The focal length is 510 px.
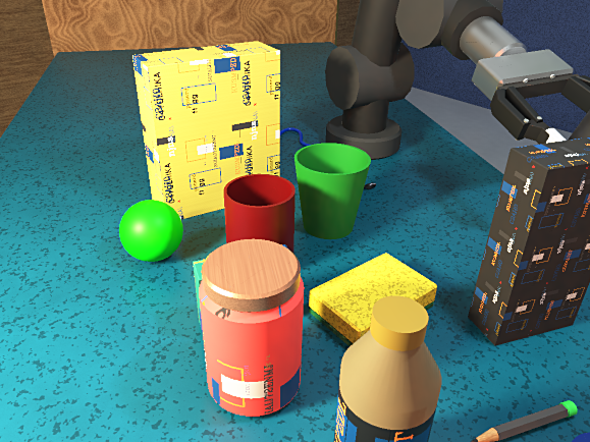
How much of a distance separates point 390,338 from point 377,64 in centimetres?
55.0

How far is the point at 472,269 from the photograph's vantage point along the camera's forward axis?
0.561 metres

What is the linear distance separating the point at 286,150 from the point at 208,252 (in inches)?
11.80

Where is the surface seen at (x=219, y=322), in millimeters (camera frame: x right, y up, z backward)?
(-51, -68, -345)

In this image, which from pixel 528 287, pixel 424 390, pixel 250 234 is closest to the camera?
pixel 424 390

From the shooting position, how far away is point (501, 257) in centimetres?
43.4

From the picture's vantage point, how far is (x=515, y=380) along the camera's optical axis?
431 millimetres

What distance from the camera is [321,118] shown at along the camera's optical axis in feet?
3.117

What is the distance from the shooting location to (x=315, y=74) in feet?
3.933

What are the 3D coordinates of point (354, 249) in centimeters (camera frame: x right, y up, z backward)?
(6.7, -3.2, -58.9)

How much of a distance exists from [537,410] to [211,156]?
42.3 cm

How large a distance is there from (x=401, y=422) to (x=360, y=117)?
571 mm

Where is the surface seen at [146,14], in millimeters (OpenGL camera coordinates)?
(-395, 547, -1347)

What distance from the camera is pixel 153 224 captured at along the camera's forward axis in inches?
20.50

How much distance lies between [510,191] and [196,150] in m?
0.349

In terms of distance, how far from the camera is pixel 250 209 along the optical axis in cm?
48.6

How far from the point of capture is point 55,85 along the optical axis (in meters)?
1.099

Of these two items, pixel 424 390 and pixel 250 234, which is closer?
pixel 424 390

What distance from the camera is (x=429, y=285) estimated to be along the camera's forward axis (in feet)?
1.615

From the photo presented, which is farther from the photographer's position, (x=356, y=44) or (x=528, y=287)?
(x=356, y=44)

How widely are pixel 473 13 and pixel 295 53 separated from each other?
821 millimetres

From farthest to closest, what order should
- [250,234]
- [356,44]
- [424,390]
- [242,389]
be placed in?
[356,44] → [250,234] → [242,389] → [424,390]

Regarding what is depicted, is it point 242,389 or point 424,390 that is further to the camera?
point 242,389
